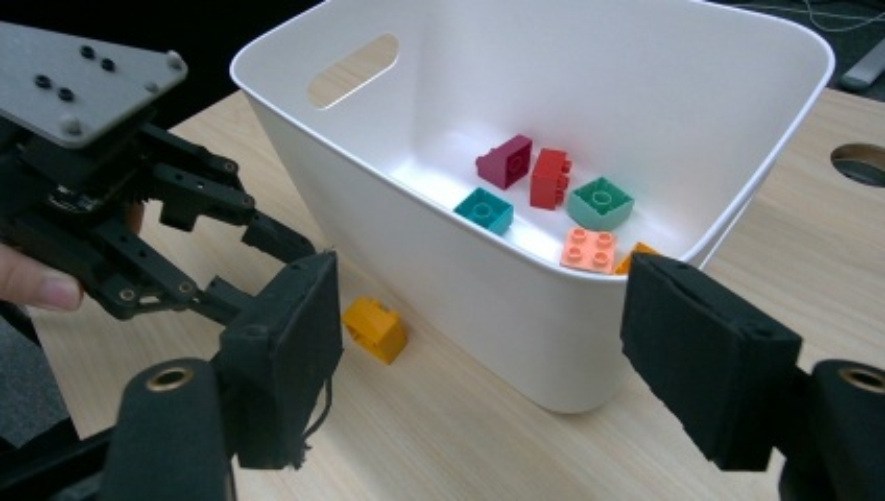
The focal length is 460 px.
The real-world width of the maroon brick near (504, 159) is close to 4 centimetres.
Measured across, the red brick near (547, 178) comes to 3 centimetres.
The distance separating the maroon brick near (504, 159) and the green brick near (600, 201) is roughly 8 centimetres.
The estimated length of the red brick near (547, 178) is 4 centimetres.
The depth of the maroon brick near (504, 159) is 34 centimetres.
